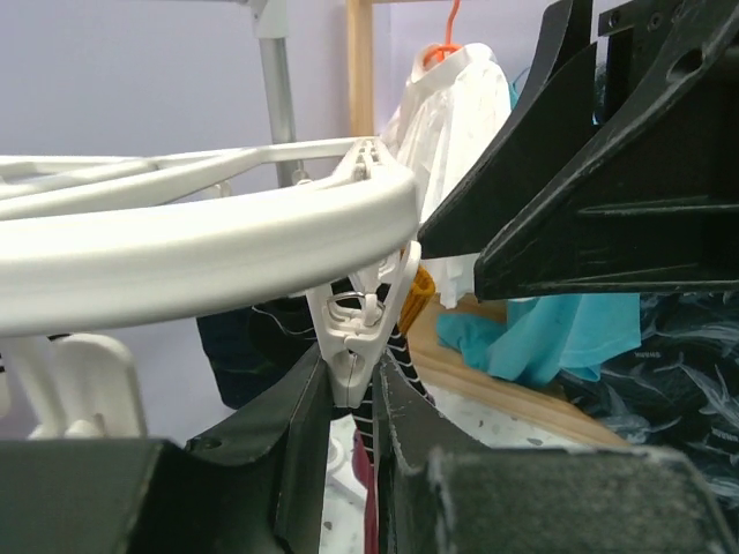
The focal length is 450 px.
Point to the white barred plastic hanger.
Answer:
(209, 242)

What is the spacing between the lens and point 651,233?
13.2cm

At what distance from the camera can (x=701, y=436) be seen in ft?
1.66

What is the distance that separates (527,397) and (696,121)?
1.933 feet

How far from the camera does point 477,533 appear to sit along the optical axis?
0.097ft

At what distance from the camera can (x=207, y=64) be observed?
51.5cm

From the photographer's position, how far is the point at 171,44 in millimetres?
477

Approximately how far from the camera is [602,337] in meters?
0.47

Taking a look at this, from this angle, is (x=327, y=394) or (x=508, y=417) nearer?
(x=327, y=394)

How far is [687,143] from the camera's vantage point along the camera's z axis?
0.402ft

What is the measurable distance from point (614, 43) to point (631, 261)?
0.315 feet

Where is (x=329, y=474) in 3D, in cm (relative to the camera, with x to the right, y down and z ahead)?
(-6.1, 24.9, 57.5)

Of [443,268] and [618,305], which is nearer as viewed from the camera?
[618,305]

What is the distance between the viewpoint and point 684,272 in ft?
0.44

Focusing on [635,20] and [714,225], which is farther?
[635,20]

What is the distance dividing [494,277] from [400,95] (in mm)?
725

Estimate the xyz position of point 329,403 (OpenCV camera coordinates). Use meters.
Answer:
(-0.013, 0.033, 0.123)

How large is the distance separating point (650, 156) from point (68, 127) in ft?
1.59

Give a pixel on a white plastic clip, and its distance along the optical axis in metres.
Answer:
(360,329), 0.118 metres
